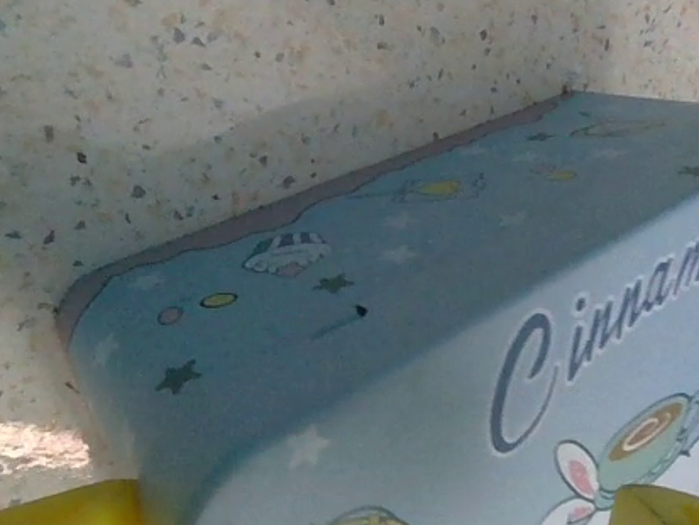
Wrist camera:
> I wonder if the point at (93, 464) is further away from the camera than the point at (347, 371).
yep
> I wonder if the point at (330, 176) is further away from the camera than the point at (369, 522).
yep
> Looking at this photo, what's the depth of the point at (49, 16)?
4.7 inches
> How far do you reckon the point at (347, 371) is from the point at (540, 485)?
2.0 inches
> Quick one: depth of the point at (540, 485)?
4.5 inches
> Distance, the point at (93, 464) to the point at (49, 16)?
3.7 inches
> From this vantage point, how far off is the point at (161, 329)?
4.1 inches
